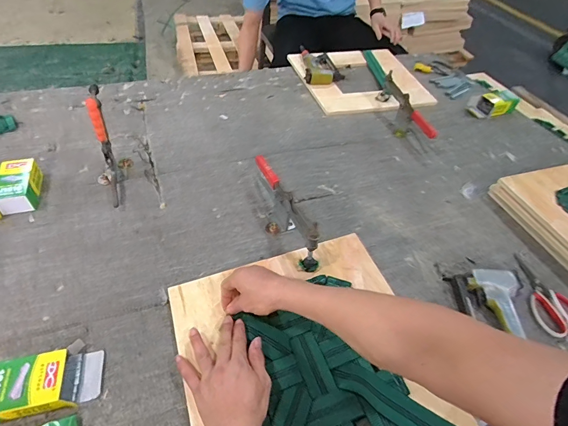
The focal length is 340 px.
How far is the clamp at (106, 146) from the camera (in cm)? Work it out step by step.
Edge pixels: (89, 86), (119, 202)
Real span: about 26.1 cm
Apparent span = sqrt((119 - 89)^2 + (202 - 86)^2) = 120 px
Depth = focal length * real span / apparent span = 340 * 26.1 / 120 = 74.0 cm
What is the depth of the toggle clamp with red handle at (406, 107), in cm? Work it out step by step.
Edge pixels: (386, 74), (434, 138)
Real span: about 24.5 cm
Apparent span = sqrt((434 - 386)^2 + (138 - 74)^2) = 80 px
Depth = focal length * real span / apparent span = 340 * 24.5 / 80 = 104.1 cm
